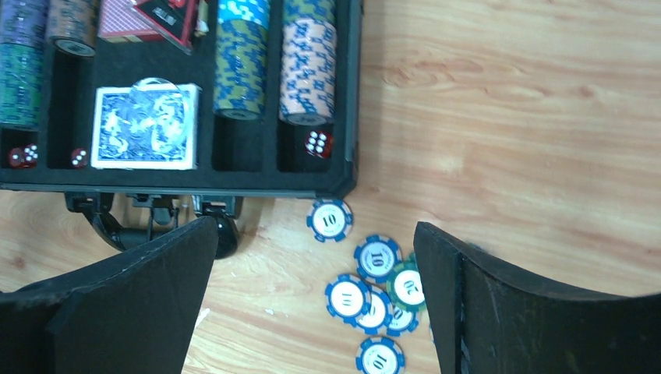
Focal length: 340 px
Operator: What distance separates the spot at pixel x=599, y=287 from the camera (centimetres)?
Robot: 25.0 centimetres.
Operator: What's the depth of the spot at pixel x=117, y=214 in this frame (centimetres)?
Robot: 32.6 centimetres.
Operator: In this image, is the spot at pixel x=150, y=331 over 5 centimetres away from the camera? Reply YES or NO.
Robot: YES.
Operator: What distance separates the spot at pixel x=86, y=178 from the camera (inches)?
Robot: 10.8 inches.
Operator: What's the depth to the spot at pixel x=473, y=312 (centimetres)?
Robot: 8.7 centimetres.
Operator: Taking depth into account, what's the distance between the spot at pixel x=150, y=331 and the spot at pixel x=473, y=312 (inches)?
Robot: 3.5 inches.
